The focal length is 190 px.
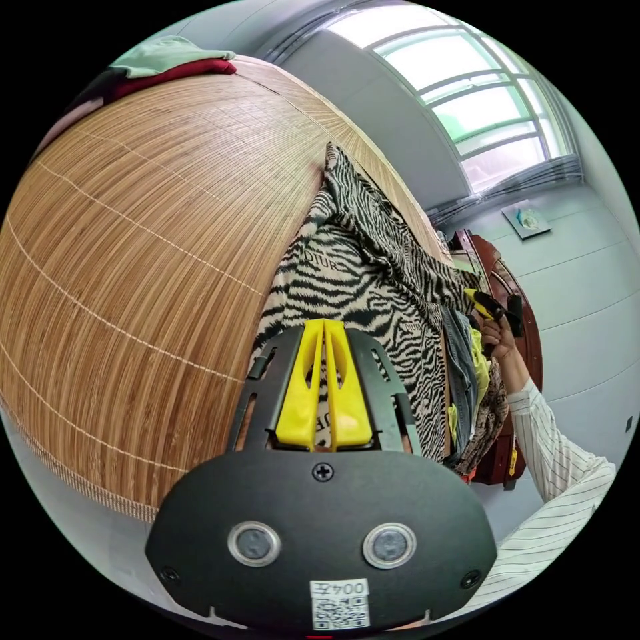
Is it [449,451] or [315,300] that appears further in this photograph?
[449,451]

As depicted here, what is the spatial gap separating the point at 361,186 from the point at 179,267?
0.521 meters

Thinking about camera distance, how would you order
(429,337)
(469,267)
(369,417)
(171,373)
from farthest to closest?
(469,267), (429,337), (171,373), (369,417)

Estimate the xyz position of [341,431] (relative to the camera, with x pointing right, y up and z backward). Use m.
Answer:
(0.007, -0.038, -0.064)

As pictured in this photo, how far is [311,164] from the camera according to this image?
29.9cm

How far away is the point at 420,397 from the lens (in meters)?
0.365

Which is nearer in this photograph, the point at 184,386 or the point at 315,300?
the point at 184,386

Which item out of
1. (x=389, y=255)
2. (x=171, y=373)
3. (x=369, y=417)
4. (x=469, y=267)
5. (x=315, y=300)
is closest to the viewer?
(x=369, y=417)

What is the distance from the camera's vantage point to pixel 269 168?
0.216 metres

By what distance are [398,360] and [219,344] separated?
1.039 ft

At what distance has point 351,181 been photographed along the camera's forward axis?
1.214 feet

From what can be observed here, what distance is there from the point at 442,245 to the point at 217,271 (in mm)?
2247

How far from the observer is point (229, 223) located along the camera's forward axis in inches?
6.31

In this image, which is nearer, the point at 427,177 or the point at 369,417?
the point at 369,417

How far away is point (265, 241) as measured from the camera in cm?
18.7

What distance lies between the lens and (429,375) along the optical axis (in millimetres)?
467

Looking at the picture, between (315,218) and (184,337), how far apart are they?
201 mm

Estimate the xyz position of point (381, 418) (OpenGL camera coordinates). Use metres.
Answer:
(0.023, -0.036, -0.067)

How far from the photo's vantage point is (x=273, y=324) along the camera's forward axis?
0.527 feet

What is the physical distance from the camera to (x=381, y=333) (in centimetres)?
31.8

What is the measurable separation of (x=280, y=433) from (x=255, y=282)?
0.466 ft

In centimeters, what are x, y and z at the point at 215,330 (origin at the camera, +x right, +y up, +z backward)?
(-8.4, -0.2, -13.4)

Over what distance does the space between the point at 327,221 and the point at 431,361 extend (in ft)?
1.519
